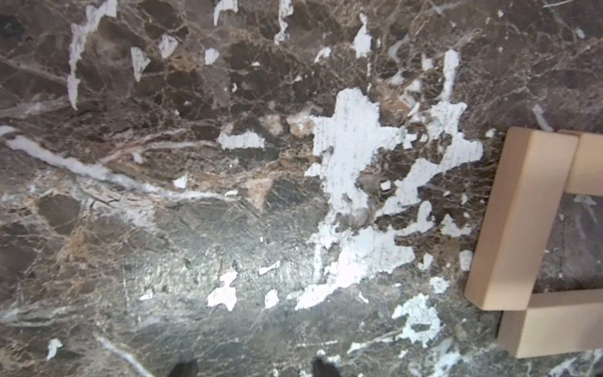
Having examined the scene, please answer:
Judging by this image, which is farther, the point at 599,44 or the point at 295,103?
the point at 599,44

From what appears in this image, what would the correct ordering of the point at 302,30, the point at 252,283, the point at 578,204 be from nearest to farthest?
the point at 302,30 < the point at 252,283 < the point at 578,204

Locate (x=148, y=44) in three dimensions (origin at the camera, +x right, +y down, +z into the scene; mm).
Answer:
(-61, -53, 137)

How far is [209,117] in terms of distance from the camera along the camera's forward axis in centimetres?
15.1

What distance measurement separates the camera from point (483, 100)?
7.53 inches

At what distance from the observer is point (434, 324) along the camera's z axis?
22.0 cm

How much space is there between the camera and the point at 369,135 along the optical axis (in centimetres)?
17.7

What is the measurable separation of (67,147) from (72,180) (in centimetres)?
1.3

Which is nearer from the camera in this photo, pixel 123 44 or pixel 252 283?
pixel 123 44

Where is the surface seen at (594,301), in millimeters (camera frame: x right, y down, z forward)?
(166, 60, 236)

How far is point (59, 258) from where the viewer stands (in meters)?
0.146

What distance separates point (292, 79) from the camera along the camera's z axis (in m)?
0.158

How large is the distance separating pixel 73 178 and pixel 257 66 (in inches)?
3.45

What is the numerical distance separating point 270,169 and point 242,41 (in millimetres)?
53

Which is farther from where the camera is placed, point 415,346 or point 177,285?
point 415,346

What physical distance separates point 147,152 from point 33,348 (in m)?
0.098

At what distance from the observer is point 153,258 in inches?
6.26

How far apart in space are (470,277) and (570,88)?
4.12 inches

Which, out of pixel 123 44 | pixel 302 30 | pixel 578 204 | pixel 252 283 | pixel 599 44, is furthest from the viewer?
pixel 578 204

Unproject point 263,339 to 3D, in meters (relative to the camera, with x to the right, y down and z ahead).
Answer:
(-0.021, 0.072, 0.188)

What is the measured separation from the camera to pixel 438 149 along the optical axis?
190mm

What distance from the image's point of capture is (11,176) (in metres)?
0.132

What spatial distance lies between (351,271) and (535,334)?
0.373 feet
